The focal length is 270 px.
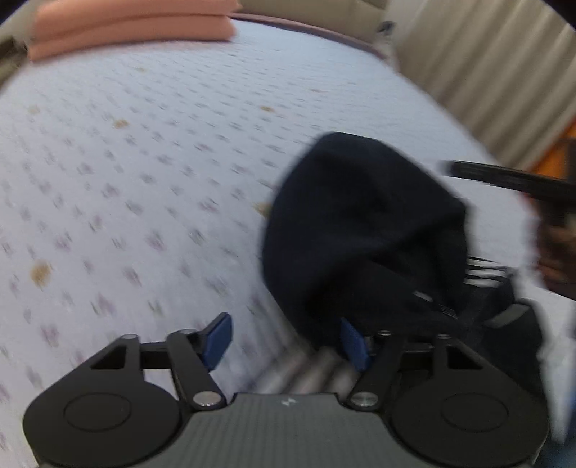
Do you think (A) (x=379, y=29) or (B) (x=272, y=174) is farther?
(A) (x=379, y=29)

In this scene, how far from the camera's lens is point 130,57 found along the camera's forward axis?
1.458ft

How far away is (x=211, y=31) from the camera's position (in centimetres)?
55.9

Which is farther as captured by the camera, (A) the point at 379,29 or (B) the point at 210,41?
(A) the point at 379,29

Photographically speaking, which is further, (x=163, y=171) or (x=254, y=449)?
(x=163, y=171)

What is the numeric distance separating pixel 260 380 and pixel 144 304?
4.33 inches

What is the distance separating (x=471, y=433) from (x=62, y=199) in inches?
13.82

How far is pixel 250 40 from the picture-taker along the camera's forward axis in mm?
718

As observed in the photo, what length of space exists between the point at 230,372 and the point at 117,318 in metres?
0.099

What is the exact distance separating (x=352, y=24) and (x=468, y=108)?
94.7 centimetres

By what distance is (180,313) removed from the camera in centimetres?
20.0

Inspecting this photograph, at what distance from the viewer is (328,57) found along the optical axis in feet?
2.794

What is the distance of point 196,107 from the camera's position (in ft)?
1.223

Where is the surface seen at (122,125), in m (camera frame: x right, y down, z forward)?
(-0.238, -0.185, 0.303)

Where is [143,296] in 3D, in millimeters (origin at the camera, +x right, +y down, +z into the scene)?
(-118, 35, 197)

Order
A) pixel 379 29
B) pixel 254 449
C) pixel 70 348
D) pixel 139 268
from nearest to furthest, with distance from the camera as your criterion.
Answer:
pixel 254 449
pixel 70 348
pixel 139 268
pixel 379 29

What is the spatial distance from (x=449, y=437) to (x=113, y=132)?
0.428m

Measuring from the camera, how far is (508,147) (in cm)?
118.3

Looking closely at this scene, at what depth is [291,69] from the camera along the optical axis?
612mm

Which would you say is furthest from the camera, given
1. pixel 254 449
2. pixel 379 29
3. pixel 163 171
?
pixel 379 29

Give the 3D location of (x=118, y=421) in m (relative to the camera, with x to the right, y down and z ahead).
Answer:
(-0.041, 0.040, 0.046)

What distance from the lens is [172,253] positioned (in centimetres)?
22.8

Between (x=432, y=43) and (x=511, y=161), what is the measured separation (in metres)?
1.114
